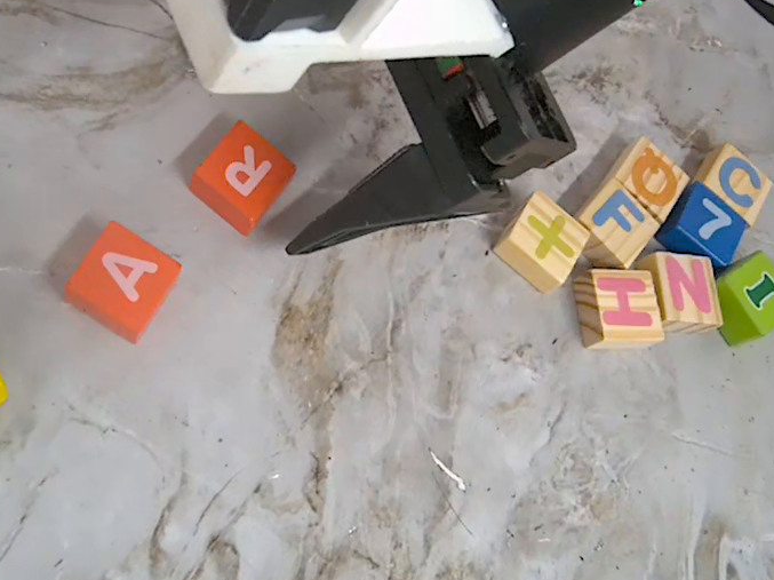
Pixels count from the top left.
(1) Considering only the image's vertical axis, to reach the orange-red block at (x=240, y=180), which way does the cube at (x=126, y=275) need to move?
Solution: up
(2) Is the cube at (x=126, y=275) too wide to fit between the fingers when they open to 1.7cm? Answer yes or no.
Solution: yes
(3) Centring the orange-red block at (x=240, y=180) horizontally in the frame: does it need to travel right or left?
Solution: right
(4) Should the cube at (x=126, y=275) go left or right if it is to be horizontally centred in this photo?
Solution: right
